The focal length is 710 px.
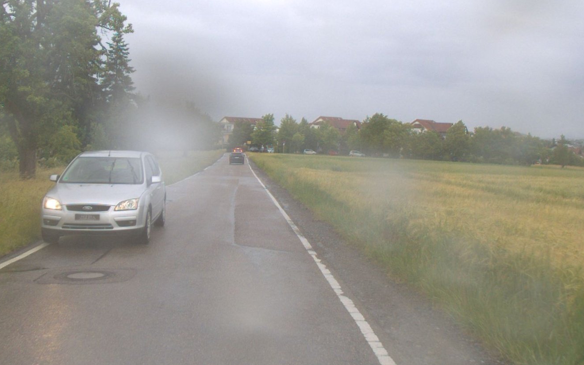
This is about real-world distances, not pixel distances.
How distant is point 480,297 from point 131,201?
6798mm

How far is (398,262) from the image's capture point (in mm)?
9334

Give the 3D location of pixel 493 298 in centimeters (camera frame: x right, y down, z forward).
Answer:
(184, 101, 668)

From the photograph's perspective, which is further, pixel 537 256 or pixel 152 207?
pixel 152 207

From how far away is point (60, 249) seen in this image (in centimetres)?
1132

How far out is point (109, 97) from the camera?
77.6 meters

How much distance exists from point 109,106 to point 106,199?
6621 cm

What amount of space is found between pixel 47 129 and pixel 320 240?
17.5 meters

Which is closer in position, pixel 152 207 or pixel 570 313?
pixel 570 313

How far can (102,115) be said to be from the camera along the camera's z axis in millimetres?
71265

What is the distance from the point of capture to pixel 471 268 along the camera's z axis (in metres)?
8.06

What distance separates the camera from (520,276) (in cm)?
706

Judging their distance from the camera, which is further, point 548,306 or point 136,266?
point 136,266

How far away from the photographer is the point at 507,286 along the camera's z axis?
6.98m

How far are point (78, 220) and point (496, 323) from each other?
7410 millimetres

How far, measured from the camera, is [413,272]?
28.4 feet

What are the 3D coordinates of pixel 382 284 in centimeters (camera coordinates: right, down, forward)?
(108, 116, 866)

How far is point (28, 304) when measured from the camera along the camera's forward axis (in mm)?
7144

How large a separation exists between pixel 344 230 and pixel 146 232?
3.76m

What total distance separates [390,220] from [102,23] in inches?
648

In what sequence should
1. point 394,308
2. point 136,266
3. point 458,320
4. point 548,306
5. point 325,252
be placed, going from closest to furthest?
point 548,306, point 458,320, point 394,308, point 136,266, point 325,252

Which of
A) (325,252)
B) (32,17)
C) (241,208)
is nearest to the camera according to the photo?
(325,252)

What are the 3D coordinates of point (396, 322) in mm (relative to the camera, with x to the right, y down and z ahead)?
(983, 1260, 6863)
